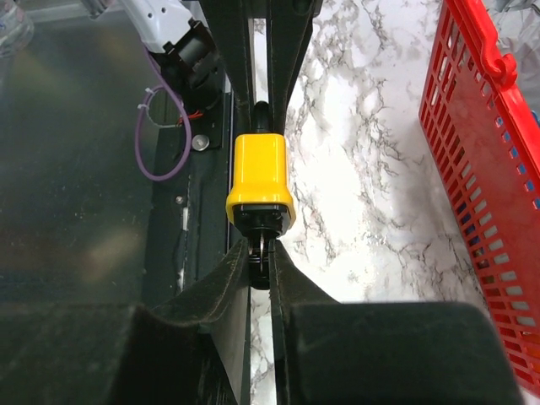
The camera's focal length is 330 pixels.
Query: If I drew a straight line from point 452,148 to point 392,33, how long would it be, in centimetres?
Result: About 28.3 cm apart.
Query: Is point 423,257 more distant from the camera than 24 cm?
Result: Yes
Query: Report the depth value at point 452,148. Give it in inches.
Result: 15.8 in or so.
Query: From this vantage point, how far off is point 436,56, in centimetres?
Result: The camera is 37.8 cm from point 436,56.
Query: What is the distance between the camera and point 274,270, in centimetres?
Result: Approximately 10.7 cm.
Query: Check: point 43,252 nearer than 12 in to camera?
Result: No
